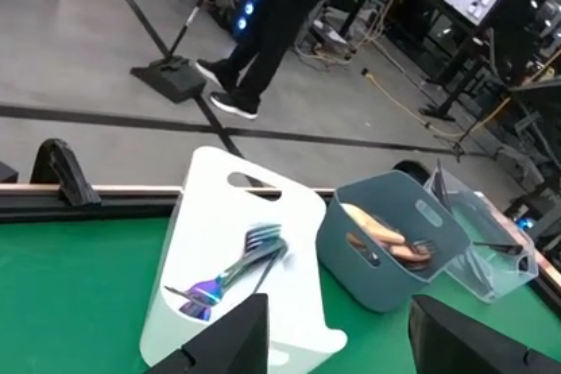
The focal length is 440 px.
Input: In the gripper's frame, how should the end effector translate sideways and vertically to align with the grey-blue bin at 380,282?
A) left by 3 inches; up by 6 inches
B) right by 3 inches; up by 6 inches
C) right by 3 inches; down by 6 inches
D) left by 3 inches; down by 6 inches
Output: C
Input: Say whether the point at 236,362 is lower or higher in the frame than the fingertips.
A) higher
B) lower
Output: B
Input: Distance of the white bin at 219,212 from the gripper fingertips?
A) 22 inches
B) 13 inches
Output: B
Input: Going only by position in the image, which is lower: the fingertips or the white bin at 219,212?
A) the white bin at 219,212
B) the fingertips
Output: B
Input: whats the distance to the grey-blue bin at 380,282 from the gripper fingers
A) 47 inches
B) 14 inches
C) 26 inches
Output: B
